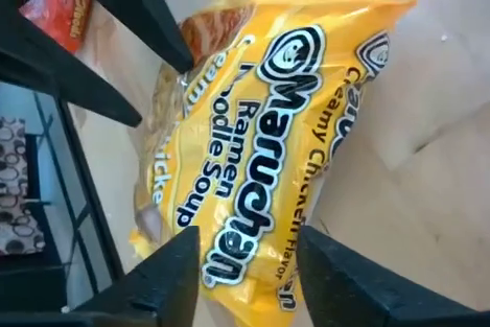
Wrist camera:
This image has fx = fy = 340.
Q1. For the yellow Maruchan Creamy Chicken packet at pixel (250, 123), what's the left/right correction for the gripper (mm)?
A1. Left by 1 millimetre.

Q2. vertical offset, wrist-cam image, gripper line to the yellow Maruchan Creamy Chicken packet at pixel (250, 123)
Report lengths in mm.
A2. Up by 35 millimetres.

Q3. How far in front of the tool tip does the yellow Maruchan Creamy Chicken packet at pixel (250, 123) sit along the gripper's axis, ignoring sideways offset (mm)?
A3. Approximately 18 millimetres.

